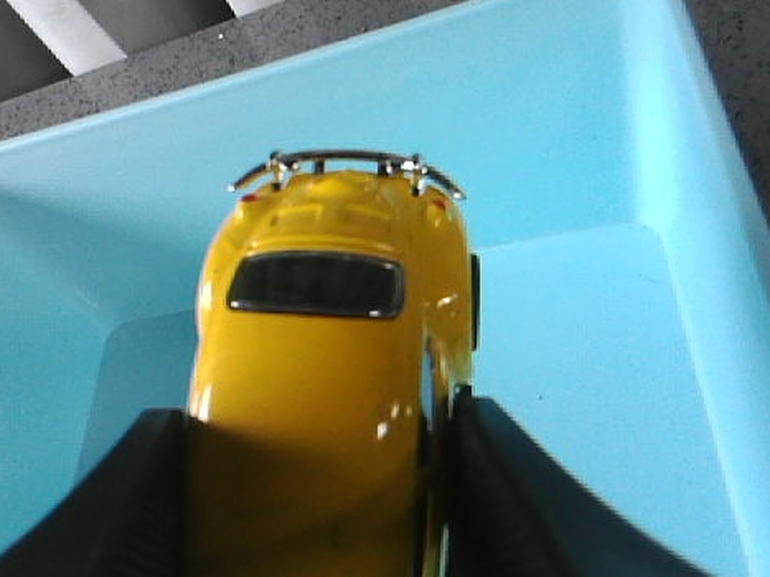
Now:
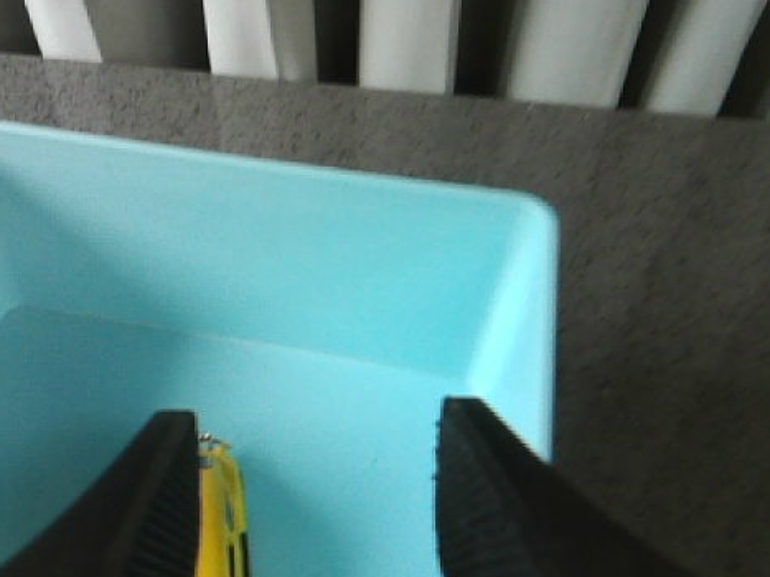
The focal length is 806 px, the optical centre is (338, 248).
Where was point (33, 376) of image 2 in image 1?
[163, 396]
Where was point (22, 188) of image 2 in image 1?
[60, 203]
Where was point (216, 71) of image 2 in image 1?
[240, 14]
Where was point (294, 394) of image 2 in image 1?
hidden
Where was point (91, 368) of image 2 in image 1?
hidden
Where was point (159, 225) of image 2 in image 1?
[212, 182]
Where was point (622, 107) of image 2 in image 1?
out of view
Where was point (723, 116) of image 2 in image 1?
out of view
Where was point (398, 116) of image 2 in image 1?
out of view
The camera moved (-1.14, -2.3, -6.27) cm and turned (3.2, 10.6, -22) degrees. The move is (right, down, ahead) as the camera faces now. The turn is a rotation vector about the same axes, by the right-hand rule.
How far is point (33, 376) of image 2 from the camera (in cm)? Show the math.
In image 1: (163, 396)
Lens distortion: small
With the camera's turn undone = (163, 396) rotated by (-3.2, -10.6, 22) degrees = (-57, 341)
Parallax in x = -57 - 33 = -90 px
Pixels from centre = -57 - 338 = -395 px
Depth = (focal length * move right - pixels from centre * move ahead) / parallax = (806 * (-1.14) - (-395) * (-6.27)) / (-90) = (-918.84 - 2476.65) / (-90) = -3395.49 / (-90) = 37.7 cm
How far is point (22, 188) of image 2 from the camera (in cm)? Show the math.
In image 1: (60, 203)
Lens distortion: small
With the camera's turn undone = (60, 203) rotated by (-3.2, -10.6, 22) degrees = (-82, 107)
Parallax in x = -82 - 22 = -104 px
Pixels from centre = -82 - 338 = -420 px
Depth = (focal length * move right - pixels from centre * move ahead) / parallax = (806 * (-1.14) - (-420) * (-6.27)) / (-104) = (-918.84 - 2633.4) / (-104) = -3552.24 / (-104) = 34.2 cm
